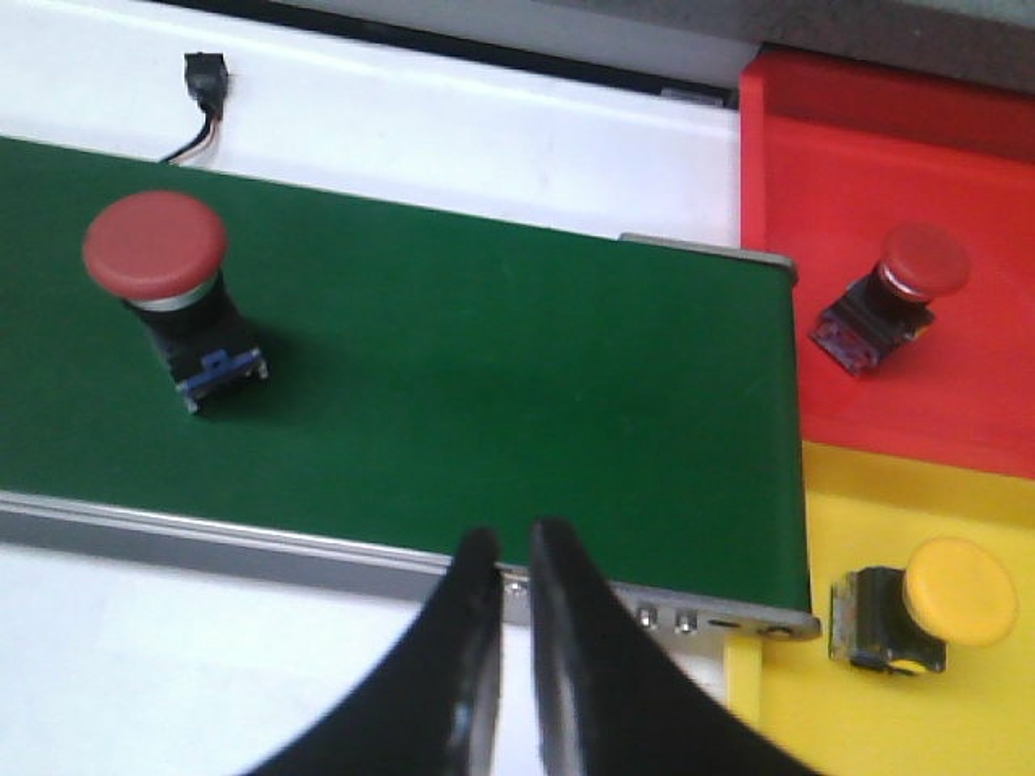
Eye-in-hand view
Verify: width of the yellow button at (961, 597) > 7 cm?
no

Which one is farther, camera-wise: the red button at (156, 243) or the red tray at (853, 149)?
red tray

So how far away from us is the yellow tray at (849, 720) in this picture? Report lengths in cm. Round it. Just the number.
32

